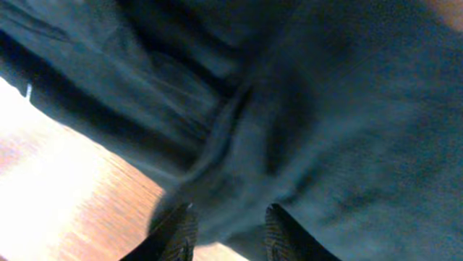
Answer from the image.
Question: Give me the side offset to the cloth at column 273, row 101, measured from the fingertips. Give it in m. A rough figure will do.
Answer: Right 0.02 m.

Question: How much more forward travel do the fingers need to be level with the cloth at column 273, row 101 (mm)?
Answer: 45 mm.

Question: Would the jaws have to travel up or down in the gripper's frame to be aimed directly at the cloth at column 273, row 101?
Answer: Up.

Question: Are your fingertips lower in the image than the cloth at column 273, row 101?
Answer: Yes.

